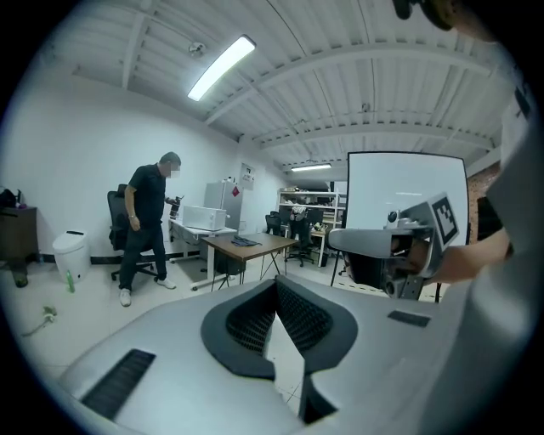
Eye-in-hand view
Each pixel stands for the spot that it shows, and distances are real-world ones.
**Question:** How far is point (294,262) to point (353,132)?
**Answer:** It's about 2.89 m.

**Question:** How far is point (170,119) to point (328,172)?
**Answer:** It's about 4.46 m.

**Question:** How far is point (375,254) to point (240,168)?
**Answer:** It's about 3.02 m.

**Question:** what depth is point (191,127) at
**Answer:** About 1.82 m.

